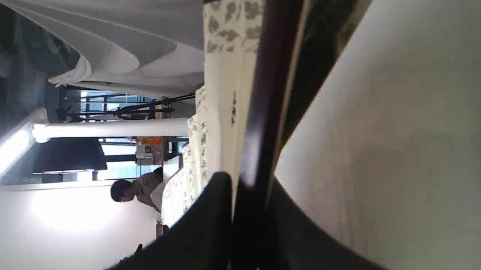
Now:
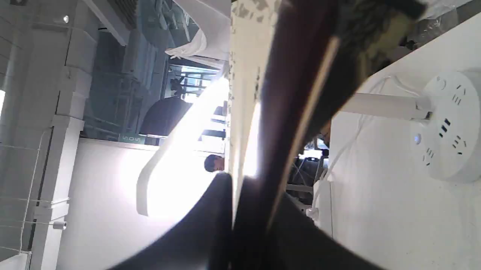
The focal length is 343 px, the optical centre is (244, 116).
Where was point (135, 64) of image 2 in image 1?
[22, 95]
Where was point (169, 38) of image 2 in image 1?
[61, 62]
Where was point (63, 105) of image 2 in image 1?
out of view
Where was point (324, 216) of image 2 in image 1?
hidden
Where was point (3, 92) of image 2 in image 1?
out of view
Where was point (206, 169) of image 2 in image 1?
[115, 197]
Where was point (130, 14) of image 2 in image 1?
[9, 41]
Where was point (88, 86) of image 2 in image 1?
out of view
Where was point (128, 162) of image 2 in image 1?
[24, 205]
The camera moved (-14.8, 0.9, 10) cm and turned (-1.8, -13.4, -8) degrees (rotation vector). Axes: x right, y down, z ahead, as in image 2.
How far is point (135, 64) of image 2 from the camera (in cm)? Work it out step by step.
Match in image 1: (22, 95)
Lens distortion: small
Without the rotation = (22, 95) rotated by (1.8, 13.4, 8) degrees = (127, 65)
Disparity in x = 127 - 135 = -8 px, too small to triangulate
Estimated depth ≈ 576.4 cm
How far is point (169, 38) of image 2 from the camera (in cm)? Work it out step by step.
Match in image 1: (61, 62)
Lens distortion: small
Without the rotation = (61, 62) rotated by (1.8, 13.4, 8) degrees = (162, 38)
Disparity in x = 162 - 169 = -7 px, too small to triangulate
Estimated depth ≈ 687.9 cm
